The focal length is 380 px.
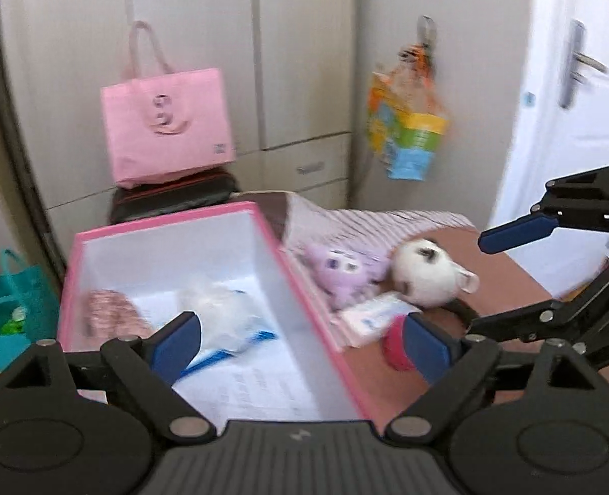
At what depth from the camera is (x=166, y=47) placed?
830 millimetres

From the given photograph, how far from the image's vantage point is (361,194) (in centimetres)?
138.5

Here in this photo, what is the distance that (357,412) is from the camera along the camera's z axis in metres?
0.229

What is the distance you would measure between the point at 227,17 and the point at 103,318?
2.868 feet

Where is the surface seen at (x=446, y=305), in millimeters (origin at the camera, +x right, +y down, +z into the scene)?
(171, 71, 429)

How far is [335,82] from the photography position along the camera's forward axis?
1150 millimetres

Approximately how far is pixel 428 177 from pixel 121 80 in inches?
33.99

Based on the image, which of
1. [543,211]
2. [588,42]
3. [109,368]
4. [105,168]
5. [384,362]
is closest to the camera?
[109,368]

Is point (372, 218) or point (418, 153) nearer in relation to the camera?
point (372, 218)

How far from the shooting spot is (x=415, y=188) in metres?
1.064

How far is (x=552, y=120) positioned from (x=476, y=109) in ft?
0.640

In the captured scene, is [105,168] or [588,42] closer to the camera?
[588,42]

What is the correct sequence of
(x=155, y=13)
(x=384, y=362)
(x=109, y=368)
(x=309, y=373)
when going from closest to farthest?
1. (x=109, y=368)
2. (x=309, y=373)
3. (x=384, y=362)
4. (x=155, y=13)

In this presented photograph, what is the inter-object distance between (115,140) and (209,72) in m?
0.291

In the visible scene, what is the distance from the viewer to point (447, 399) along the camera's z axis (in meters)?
0.066

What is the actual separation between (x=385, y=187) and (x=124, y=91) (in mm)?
852

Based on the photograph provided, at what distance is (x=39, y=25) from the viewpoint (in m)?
0.621

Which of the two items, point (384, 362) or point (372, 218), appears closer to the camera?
point (384, 362)

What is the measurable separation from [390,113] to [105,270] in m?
0.779

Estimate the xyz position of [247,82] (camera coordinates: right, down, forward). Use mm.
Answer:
(-161, -471, 1002)

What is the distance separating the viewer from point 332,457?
0.051 meters

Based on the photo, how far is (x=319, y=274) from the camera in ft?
1.476

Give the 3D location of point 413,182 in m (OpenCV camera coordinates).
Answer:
(0.320, -0.187, 1.063)
